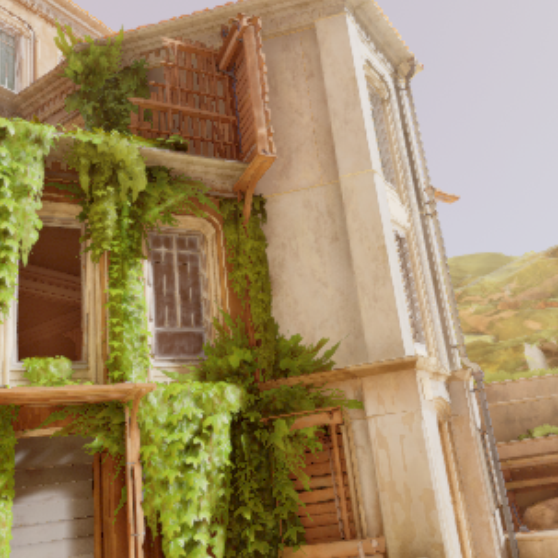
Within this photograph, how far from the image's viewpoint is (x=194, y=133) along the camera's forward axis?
41.0 feet

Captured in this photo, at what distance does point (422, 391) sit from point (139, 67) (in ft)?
31.4

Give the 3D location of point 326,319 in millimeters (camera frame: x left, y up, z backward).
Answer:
(-958, -788, -11216)

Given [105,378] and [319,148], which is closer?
[105,378]

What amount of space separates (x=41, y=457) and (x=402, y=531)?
5.89 m

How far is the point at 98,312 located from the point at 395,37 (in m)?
9.71

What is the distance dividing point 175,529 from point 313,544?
2.37 meters

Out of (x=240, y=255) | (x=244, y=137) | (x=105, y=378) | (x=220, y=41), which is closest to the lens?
(x=105, y=378)

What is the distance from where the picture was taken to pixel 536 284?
27.0m

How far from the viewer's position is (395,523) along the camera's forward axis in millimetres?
9529

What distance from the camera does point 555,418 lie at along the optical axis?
1449 cm

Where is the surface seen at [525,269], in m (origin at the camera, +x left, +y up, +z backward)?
(-12.11, 0.43, -27.90)

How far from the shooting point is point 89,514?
9.42 metres

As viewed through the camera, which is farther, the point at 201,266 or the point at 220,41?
the point at 220,41

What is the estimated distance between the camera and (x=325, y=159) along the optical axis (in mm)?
12282

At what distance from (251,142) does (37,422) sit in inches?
259

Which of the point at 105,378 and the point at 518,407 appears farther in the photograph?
the point at 518,407

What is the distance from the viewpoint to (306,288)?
11.5 metres

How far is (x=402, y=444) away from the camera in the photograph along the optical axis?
9878mm

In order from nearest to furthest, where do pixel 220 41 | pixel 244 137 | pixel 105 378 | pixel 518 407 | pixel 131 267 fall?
pixel 105 378 → pixel 131 267 → pixel 244 137 → pixel 220 41 → pixel 518 407

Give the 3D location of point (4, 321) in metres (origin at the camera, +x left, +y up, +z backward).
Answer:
(4.40, -0.71, -9.93)

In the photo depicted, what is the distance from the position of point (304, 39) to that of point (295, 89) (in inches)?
49.5

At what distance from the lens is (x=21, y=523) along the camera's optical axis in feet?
29.6
